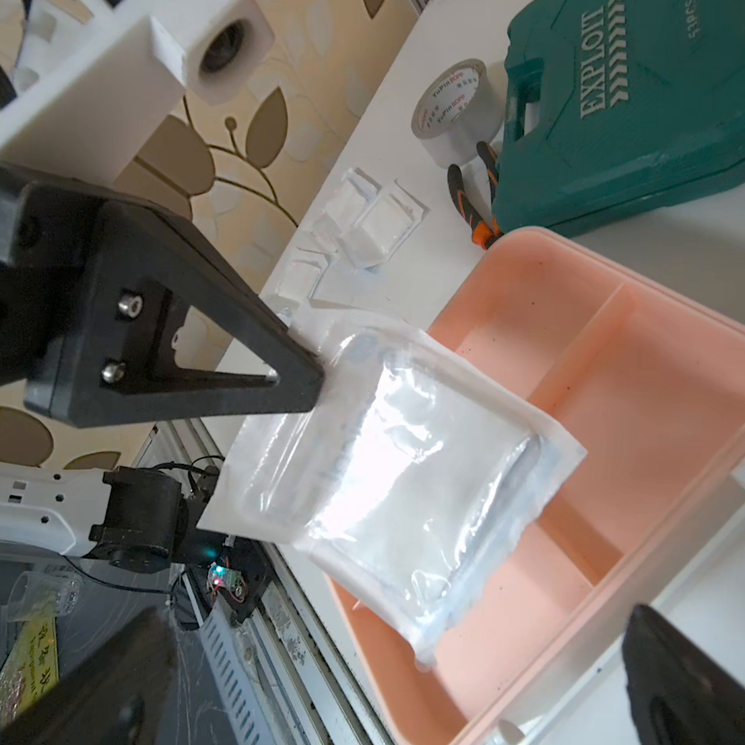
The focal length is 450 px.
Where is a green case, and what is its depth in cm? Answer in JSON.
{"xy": [634, 100], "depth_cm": 33.0}
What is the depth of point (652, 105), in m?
0.320
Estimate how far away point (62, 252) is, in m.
0.134
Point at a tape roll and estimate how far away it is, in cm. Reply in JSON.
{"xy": [452, 107], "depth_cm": 49.1}
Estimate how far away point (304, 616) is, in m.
0.420
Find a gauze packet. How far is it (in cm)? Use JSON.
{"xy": [416, 484], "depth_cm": 16.3}
